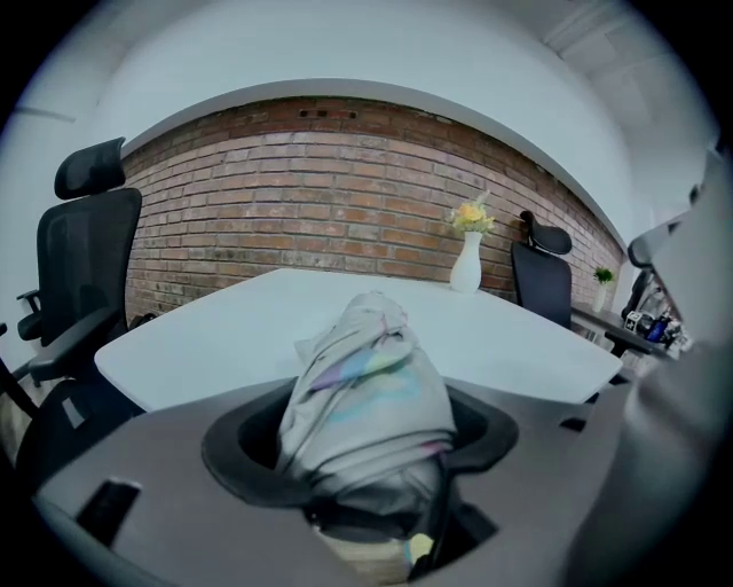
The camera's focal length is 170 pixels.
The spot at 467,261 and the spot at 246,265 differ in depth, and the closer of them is the spot at 467,261.
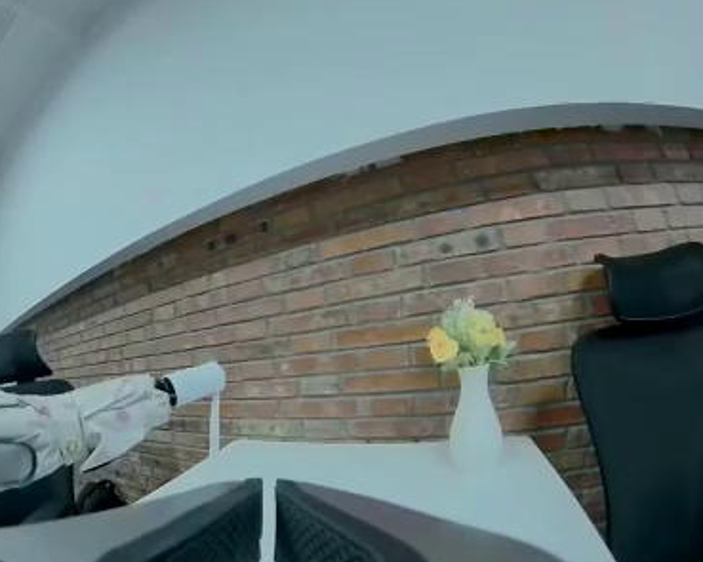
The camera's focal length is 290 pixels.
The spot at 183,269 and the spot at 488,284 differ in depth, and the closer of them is the spot at 488,284.
